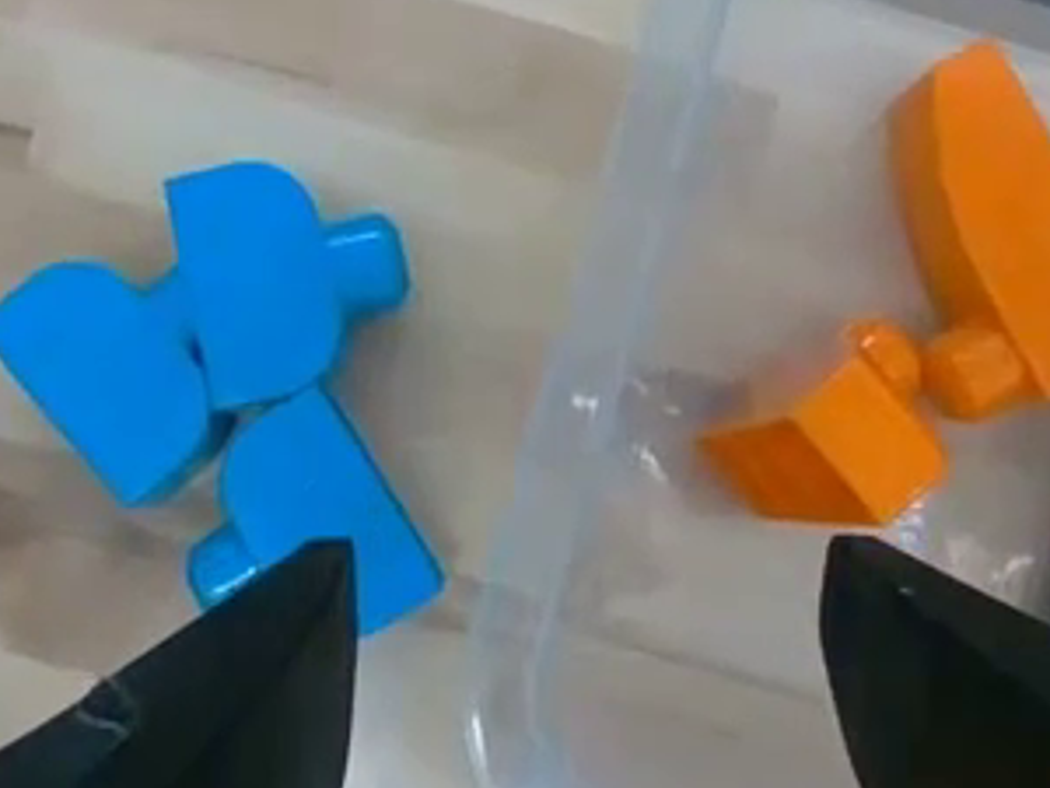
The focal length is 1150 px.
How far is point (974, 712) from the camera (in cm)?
7.9
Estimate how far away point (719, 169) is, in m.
0.340
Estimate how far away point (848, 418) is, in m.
0.237
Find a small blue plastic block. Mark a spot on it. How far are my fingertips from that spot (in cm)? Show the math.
Where the fingertips would meet: at (620, 596), depth: about 10.9 cm
Small blue plastic block: at (299, 478), depth: about 29.8 cm
Forward = object depth - fingertip depth = 29.8 - 10.9 = 18.9 cm
Right of the fingertips: about -6.5 cm
Down from the fingertips: about 0.1 cm
Straight-line distance = sqrt(forward^2 + right^2 + down^2) = sqrt(18.9^2 + (-6.5)^2 + 0.1^2) = 20.0 cm
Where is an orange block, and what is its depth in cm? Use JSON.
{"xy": [1030, 281], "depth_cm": 30.7}
